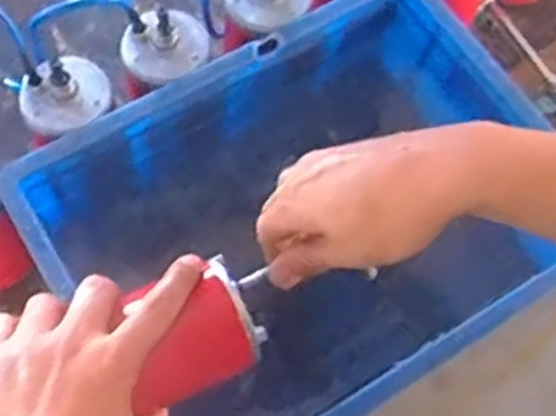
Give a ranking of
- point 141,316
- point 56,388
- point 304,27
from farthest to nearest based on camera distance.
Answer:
point 304,27 > point 141,316 > point 56,388

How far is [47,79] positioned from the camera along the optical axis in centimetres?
62.4

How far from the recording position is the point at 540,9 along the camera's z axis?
86.9 cm

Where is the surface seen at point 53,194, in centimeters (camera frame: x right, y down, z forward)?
(-18.6, -1.1, 64.2)

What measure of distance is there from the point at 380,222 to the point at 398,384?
16.0cm

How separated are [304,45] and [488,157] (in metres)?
0.29

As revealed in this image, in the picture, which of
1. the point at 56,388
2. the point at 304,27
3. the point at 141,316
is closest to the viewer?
the point at 56,388

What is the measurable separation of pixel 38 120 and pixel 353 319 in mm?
320

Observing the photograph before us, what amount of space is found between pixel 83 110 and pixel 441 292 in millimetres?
338

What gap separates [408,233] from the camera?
1.473ft

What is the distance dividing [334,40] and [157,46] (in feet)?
0.50

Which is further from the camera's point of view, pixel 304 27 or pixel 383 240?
pixel 304 27

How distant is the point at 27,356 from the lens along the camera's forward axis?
44.2 centimetres

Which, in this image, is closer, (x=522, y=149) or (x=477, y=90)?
(x=522, y=149)

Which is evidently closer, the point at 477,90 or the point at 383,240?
the point at 383,240

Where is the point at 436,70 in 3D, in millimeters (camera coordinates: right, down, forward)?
(139, -121, 709)

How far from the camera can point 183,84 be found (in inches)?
24.79

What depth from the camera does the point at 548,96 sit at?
0.81 m

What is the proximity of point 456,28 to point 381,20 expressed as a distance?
0.06 meters

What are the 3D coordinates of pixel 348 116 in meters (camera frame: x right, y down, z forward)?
(0.064, -0.084, 0.734)

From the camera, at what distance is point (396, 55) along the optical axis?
720 mm

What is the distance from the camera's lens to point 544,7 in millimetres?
870

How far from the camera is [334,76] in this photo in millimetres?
709
